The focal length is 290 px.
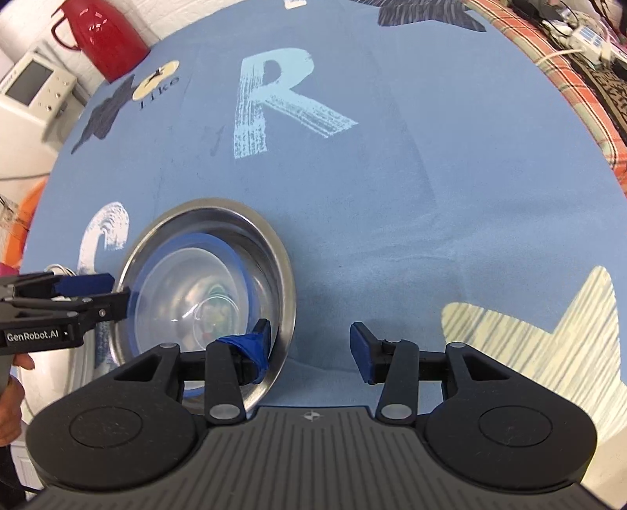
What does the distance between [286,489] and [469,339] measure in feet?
0.515

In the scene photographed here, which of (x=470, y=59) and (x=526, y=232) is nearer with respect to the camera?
(x=526, y=232)

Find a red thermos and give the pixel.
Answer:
[105,35]

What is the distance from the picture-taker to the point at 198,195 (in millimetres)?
252

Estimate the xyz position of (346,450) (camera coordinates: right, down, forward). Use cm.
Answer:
(0.6, 3.7, 4.6)

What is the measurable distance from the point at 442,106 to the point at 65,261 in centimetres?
47.9

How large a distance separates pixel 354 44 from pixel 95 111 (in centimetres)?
58.3

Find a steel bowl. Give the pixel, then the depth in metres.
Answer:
[288, 274], 0.136 metres

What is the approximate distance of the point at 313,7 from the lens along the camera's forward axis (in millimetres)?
370

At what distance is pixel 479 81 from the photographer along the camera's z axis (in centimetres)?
22.3

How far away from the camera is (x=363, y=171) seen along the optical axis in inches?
8.52

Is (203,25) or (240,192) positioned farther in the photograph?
(203,25)

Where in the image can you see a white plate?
[54,376]

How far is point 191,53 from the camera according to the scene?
40.8 centimetres

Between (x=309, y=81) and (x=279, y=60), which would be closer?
(x=309, y=81)

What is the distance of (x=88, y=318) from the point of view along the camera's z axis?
0.457 feet

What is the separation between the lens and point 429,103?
226mm

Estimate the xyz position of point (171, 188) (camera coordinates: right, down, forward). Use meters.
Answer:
(-0.145, -0.067, 0.269)

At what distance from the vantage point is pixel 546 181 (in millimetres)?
173

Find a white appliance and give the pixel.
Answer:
[31, 86]

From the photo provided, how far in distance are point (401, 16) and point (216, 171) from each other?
343 millimetres
